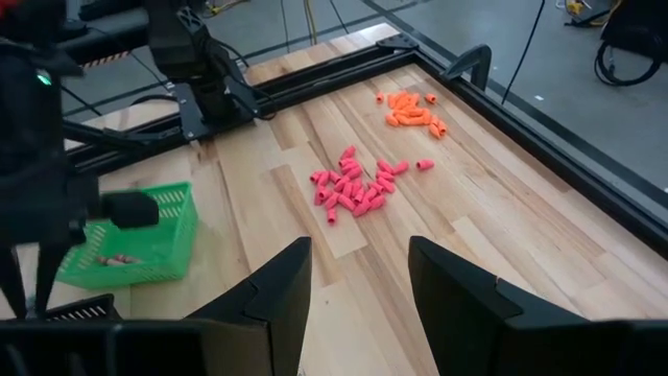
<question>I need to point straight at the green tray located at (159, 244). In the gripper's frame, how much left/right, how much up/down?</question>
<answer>left 9.0 inches, then down 6.2 inches</answer>
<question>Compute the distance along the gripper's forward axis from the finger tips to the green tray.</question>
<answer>around 11.0 inches</answer>
